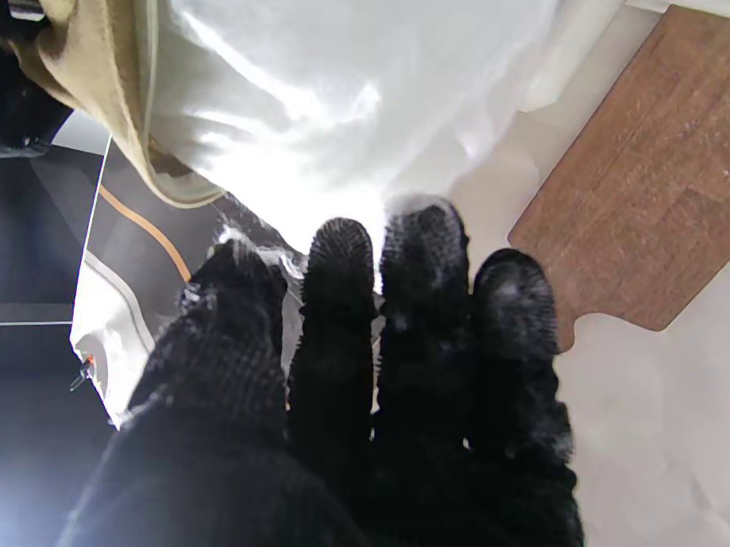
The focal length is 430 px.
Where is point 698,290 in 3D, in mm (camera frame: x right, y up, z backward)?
(276, -15, -394)

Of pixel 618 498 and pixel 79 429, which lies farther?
pixel 79 429

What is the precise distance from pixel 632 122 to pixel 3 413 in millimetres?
3561

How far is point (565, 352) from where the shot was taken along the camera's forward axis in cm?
44.8

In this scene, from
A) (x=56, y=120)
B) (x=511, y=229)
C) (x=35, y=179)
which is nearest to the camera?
(x=56, y=120)

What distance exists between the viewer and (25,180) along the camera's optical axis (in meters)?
3.626

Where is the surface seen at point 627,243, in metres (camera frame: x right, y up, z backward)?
(0.234, 0.026, -0.422)

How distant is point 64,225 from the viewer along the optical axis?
367.5 cm

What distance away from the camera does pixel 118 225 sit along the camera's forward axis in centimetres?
98.0

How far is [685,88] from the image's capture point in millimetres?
401

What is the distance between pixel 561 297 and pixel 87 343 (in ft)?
3.800

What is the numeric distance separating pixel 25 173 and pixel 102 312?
147.49 inches

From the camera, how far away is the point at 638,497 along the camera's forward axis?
16.28 inches

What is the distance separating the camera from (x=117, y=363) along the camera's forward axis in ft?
3.206

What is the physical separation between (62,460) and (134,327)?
2.608m

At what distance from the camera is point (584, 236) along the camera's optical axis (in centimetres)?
44.1

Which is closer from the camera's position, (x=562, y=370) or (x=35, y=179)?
(x=562, y=370)

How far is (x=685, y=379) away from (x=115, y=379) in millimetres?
1067

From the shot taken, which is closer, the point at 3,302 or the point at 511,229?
the point at 511,229

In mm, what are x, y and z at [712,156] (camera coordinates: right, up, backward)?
(281, 94, -391)

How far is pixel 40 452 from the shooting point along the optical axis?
261.0 centimetres

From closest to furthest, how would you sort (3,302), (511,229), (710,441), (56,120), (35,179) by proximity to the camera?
(56,120) → (710,441) → (511,229) → (3,302) → (35,179)

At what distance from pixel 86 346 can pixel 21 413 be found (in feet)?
7.628
